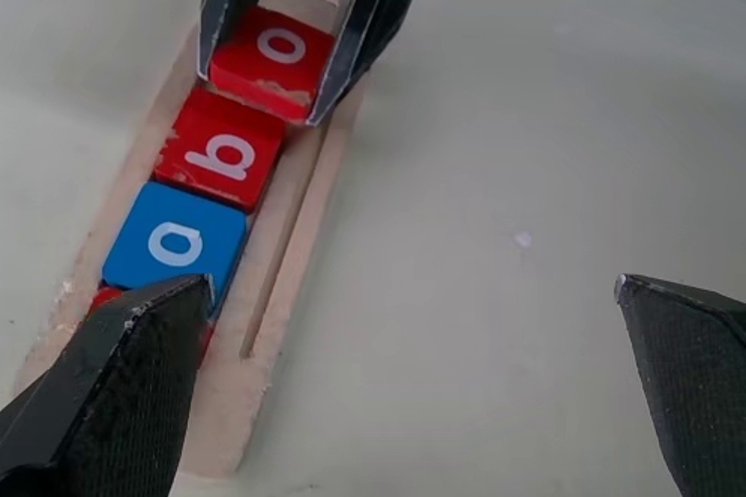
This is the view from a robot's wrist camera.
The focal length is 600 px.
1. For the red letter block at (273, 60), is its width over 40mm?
No.
